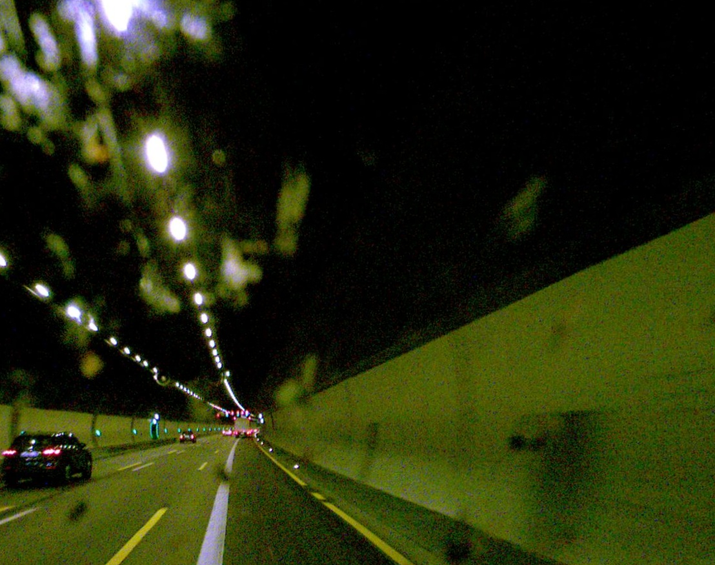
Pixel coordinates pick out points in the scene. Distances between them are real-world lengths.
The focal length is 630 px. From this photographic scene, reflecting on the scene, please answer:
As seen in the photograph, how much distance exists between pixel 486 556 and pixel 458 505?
2911mm

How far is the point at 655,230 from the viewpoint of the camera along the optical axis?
5975mm

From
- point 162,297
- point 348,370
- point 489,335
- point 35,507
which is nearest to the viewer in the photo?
point 489,335

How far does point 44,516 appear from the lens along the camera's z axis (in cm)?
1005

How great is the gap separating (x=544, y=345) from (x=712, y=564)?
11.1ft

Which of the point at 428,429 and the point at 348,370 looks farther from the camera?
the point at 348,370

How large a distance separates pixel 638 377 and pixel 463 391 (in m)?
4.39

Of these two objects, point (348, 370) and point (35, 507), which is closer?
point (35, 507)

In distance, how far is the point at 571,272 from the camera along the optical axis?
7.20 meters

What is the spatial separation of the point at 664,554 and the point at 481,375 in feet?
15.0

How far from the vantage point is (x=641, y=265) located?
625 centimetres

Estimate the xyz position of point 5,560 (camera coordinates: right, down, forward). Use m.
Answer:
(-4.16, 3.16, 6.35)

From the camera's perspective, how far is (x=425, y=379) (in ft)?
40.7

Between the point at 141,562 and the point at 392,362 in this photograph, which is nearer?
the point at 141,562

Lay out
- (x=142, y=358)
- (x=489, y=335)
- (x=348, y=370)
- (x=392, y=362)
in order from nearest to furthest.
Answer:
(x=489, y=335), (x=392, y=362), (x=348, y=370), (x=142, y=358)

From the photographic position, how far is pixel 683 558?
5184 mm

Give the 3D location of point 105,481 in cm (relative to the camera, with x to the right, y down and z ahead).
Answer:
(-774, 588, 1764)

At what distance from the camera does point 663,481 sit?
5746mm

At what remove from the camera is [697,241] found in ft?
18.3

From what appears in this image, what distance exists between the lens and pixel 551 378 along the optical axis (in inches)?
308

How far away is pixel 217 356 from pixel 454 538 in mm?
46022

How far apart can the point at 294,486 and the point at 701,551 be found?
1242 cm

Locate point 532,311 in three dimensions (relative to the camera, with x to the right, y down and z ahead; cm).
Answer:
(200, 39, 815)
